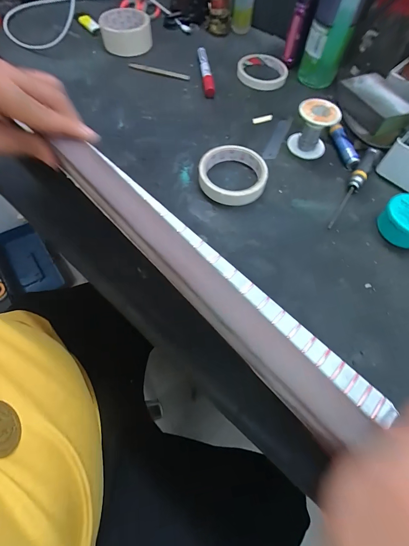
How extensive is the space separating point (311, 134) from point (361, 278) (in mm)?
219

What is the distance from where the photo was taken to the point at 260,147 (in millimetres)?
406

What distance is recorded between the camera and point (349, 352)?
0.270 m

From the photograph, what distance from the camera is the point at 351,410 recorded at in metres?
0.174

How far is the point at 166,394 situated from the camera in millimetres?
914

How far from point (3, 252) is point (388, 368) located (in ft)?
4.296

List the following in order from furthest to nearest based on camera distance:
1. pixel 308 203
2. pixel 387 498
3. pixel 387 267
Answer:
pixel 308 203 → pixel 387 267 → pixel 387 498

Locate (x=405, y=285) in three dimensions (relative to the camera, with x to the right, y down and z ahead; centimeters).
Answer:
(23.2, 1.5, 30.7)

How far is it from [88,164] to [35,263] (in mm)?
1035

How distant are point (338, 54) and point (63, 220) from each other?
1.689 feet

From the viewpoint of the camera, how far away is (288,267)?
12.03 inches

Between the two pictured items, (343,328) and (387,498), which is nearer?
(387,498)

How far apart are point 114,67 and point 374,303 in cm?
57.6

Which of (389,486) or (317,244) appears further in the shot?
(317,244)

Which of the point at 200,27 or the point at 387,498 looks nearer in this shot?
the point at 387,498

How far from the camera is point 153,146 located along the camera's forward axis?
393 millimetres

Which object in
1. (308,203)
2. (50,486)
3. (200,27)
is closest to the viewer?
(50,486)

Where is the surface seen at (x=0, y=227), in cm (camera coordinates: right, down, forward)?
(-88.7, -19.9, 115.8)

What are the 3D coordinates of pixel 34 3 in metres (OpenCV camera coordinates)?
(-0.363, -0.574, 0.568)

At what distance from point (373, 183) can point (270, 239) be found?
183 mm

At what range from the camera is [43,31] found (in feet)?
1.780

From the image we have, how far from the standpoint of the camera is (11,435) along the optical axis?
0.219 metres

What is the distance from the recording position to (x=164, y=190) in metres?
0.365
